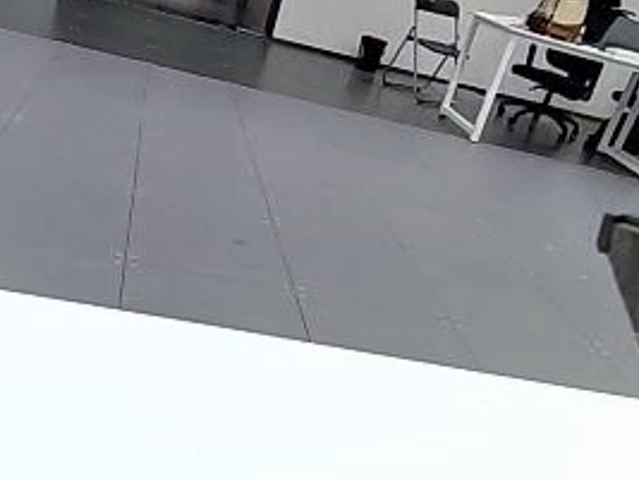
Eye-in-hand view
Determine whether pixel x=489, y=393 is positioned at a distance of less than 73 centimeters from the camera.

Yes.

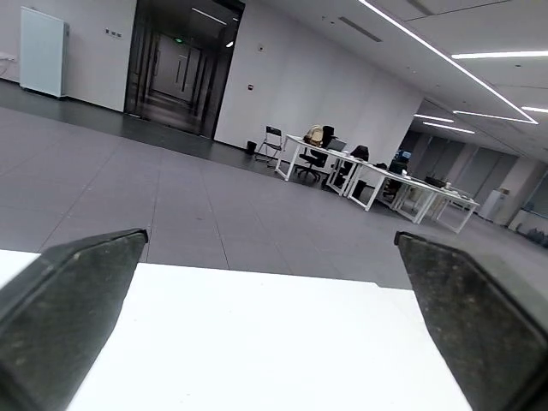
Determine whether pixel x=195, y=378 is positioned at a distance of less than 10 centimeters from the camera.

No.

